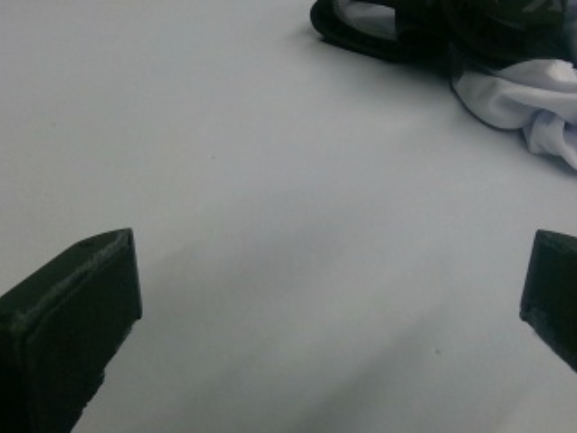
hey which is further back, the spot at pixel 114,262 or the spot at pixel 361,82 -> The spot at pixel 361,82
am i right that the spot at pixel 112,251 is further from camera than the spot at pixel 287,87 -> No
How far does the camera sit from the spot at pixel 119,145 (mm)? -> 191 mm
Is the spot at pixel 139,47 farther from the camera than the spot at pixel 258,119, or is it the other way around? -> The spot at pixel 139,47
Quick check: how far is the spot at pixel 258,119 from the spot at pixel 119,145 (mm)? -> 71 mm
